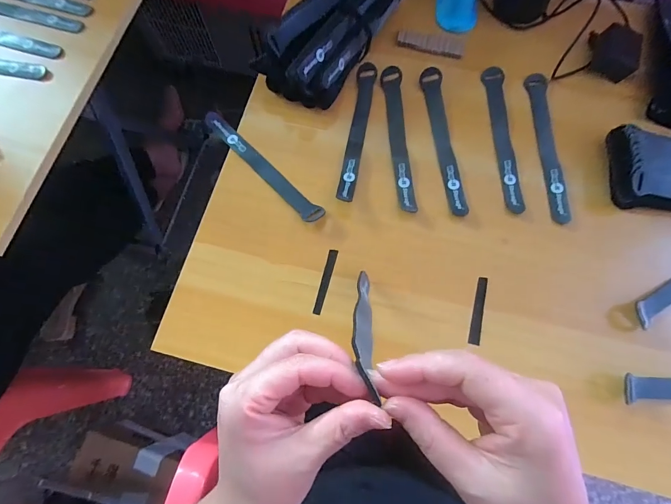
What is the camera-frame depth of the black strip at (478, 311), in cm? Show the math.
Opposite edges: (482, 277), (473, 345)
Physical size across the line of sight ≈ 7.0 cm
Apparent size = sqrt((482 - 473)^2 + (345 - 277)^2) = 69 px
Focal length ≈ 350 px
Distance = focal length * physical size / apparent size = 350 * 7.0 / 69 = 35.5 cm
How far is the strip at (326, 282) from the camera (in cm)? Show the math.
Opposite edges: (334, 249), (315, 314)
Physical size across the line of sight ≈ 7.3 cm
Apparent size = sqrt((334 - 315)^2 + (314 - 249)^2) = 68 px
Distance = focal length * physical size / apparent size = 350 * 7.3 / 68 = 37.6 cm
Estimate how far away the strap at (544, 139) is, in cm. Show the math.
Opposite edges: (534, 73), (560, 224)
Physical size across the line of sight ≈ 18.5 cm
Apparent size = sqrt((560 - 534)^2 + (224 - 73)^2) = 153 px
Distance = focal length * physical size / apparent size = 350 * 18.5 / 153 = 42.3 cm
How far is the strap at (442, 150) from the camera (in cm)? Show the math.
Opposite edges: (428, 67), (457, 216)
Physical size across the line of sight ≈ 18.4 cm
Apparent size = sqrt((457 - 428)^2 + (216 - 67)^2) = 152 px
Distance = focal length * physical size / apparent size = 350 * 18.4 / 152 = 42.4 cm
